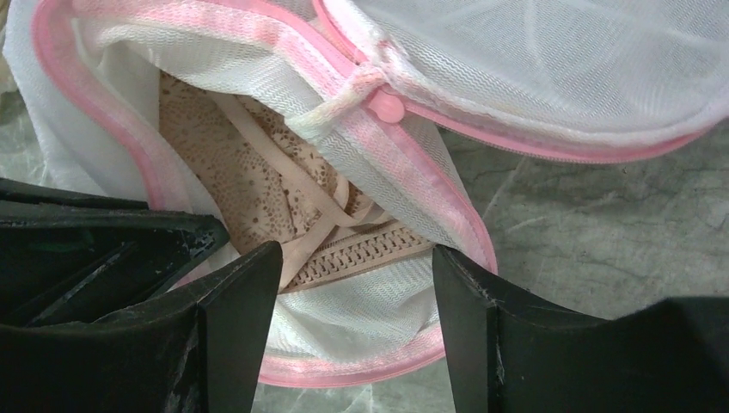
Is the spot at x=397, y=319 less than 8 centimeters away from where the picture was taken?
no
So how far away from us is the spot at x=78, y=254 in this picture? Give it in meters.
Roughly 0.129 meters from the viewpoint.
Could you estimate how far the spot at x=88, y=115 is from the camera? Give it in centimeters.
About 13.5 centimeters.
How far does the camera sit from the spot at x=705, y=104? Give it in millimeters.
Somewhere near 131 millimeters.
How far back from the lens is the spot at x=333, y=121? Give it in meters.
0.115 meters, roughly.
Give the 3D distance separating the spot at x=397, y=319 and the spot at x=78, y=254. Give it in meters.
That's roughly 0.122 meters.
